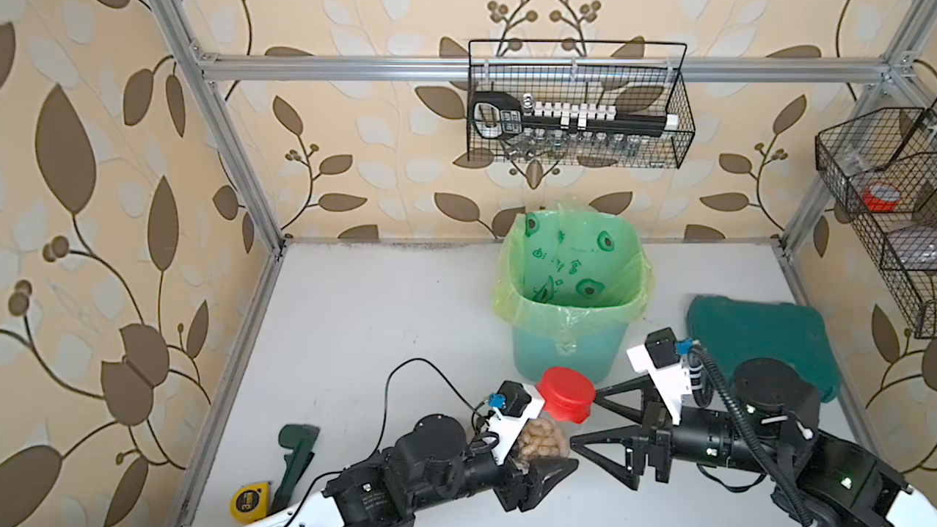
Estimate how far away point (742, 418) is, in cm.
43.1
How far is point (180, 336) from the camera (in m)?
0.93
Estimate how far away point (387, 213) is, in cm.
120.6
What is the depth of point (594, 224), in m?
0.92
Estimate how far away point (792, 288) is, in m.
1.16
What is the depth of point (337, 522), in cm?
53.1
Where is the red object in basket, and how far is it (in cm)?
(877, 197), 81.7 cm
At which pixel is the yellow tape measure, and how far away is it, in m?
(249, 501), 0.842 m
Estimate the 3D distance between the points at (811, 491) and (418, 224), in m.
0.94
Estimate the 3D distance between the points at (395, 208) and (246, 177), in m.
0.30
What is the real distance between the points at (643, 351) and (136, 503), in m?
0.79
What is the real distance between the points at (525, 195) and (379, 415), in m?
0.67
